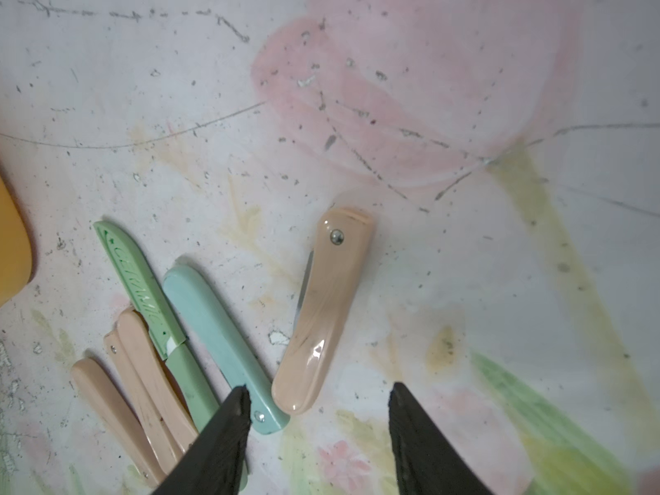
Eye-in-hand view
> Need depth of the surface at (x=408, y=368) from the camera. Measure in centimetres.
I'd estimate 12 centimetres.
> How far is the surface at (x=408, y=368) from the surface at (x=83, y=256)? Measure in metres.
It comes to 0.21 metres.
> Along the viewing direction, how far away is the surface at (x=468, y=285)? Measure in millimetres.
Maybe 110 millimetres.
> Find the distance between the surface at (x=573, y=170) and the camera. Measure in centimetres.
It's 9 centimetres away.
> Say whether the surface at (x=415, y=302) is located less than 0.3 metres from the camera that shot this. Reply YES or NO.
YES
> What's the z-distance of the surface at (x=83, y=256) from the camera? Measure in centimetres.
Approximately 18 centimetres.
